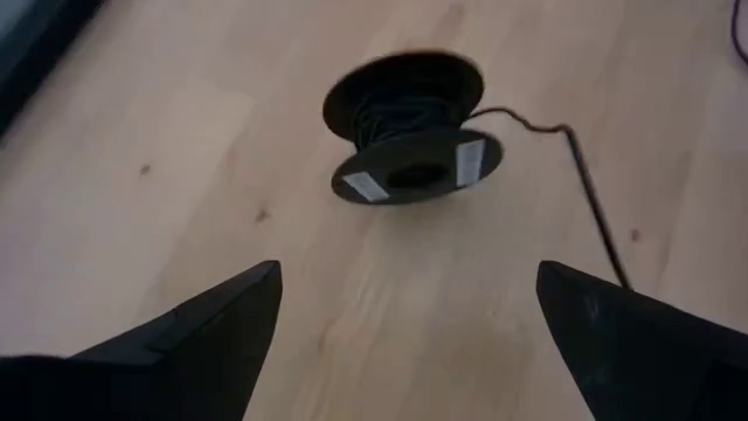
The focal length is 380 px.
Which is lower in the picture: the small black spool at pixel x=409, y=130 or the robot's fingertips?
the robot's fingertips
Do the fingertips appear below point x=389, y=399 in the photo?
no
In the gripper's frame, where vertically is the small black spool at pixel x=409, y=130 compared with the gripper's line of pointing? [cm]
3.7cm up
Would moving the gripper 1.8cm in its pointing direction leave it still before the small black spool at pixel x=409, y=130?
yes
